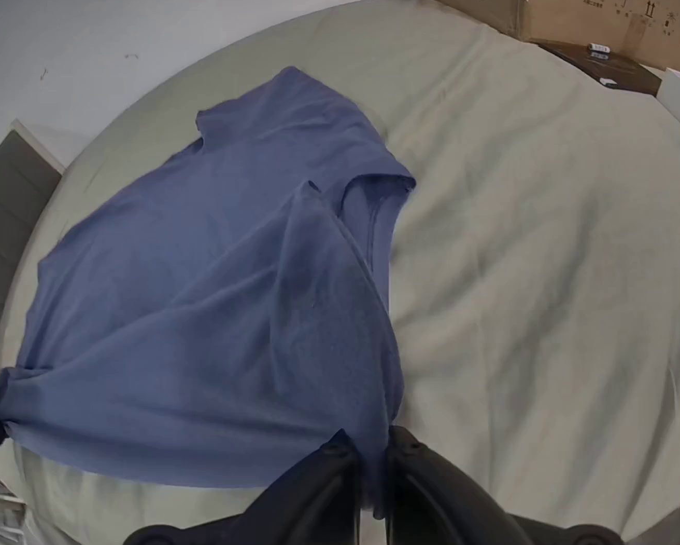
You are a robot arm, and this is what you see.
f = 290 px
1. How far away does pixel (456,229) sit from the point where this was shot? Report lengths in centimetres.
18.4 cm.
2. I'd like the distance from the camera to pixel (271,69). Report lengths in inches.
17.1 in.
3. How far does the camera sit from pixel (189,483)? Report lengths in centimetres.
14.5 cm.
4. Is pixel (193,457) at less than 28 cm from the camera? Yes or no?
Yes.
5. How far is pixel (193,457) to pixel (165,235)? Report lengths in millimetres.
211 mm.
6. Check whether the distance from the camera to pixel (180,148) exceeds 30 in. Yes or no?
No.
